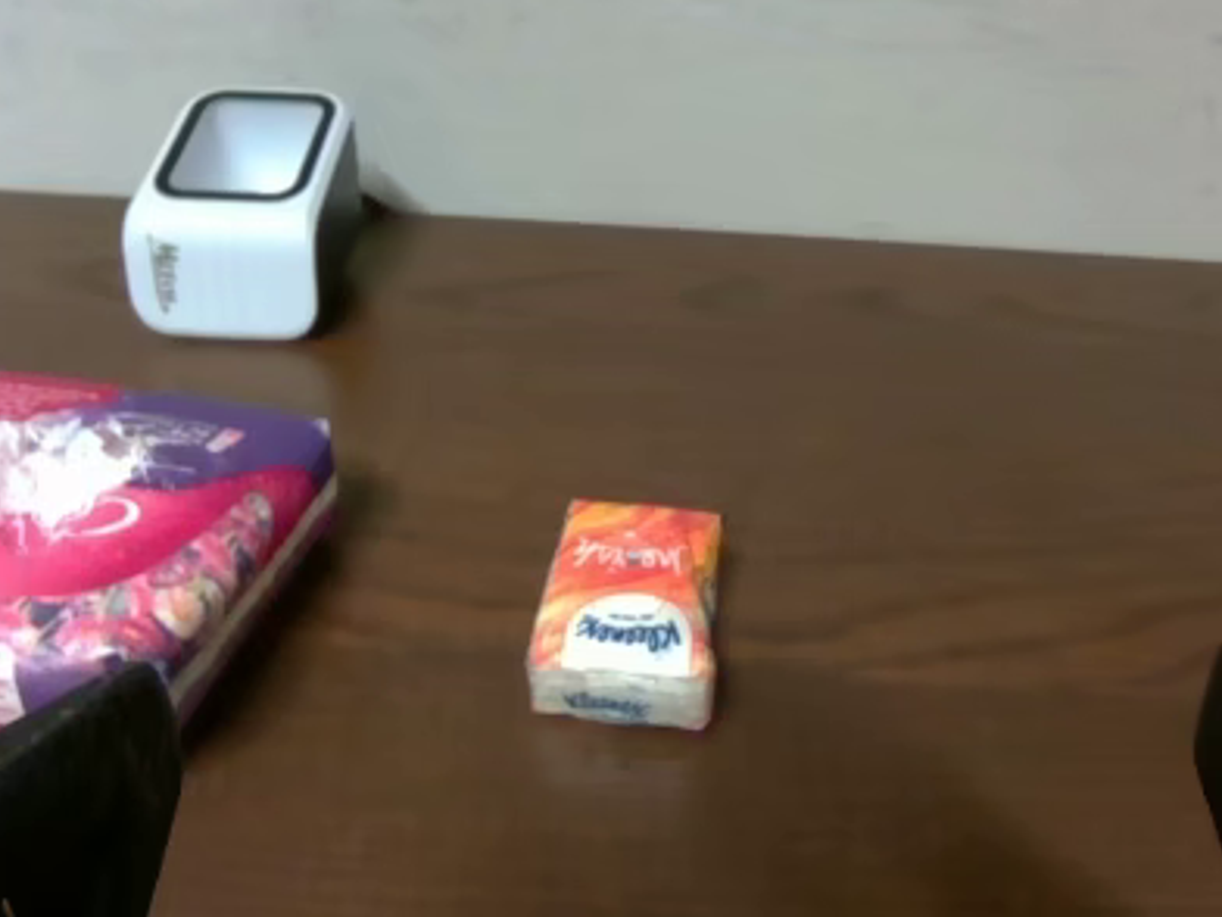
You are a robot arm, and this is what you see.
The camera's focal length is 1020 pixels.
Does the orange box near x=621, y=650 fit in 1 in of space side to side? No.
